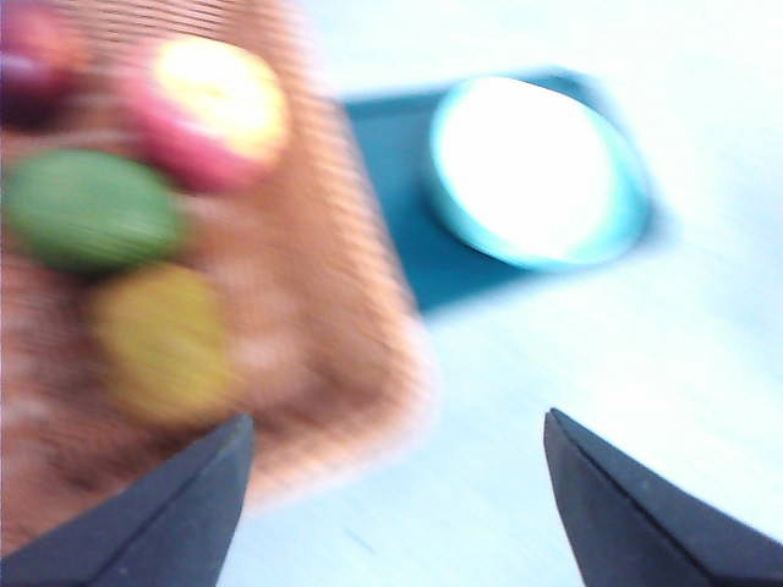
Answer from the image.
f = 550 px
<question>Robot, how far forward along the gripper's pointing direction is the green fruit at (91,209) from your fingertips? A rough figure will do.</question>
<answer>0.13 m</answer>
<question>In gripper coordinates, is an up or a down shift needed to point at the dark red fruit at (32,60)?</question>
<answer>Up</answer>
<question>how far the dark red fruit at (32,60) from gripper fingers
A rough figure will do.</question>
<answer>0.25 m</answer>
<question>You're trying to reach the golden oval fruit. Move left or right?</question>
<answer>Left</answer>
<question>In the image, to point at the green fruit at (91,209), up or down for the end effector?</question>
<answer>Up</answer>
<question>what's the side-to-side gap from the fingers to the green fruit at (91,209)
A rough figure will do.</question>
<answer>0.13 m left</answer>
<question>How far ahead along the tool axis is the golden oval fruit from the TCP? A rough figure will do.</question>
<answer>0.10 m</answer>
